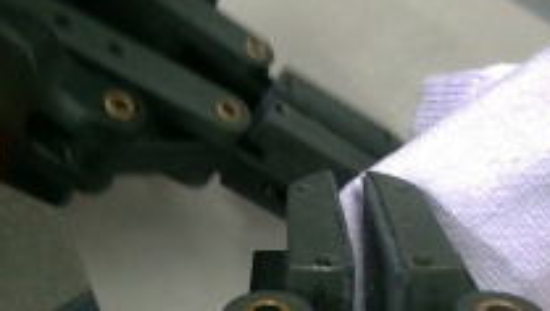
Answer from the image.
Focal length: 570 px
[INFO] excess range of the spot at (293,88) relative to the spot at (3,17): 35 mm.
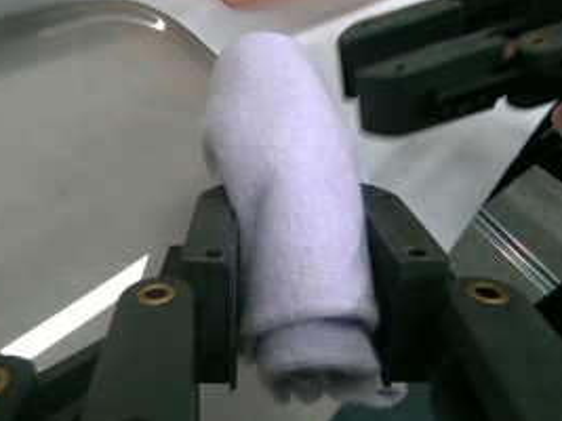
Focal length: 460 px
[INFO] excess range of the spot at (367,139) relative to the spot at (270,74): 121 mm.
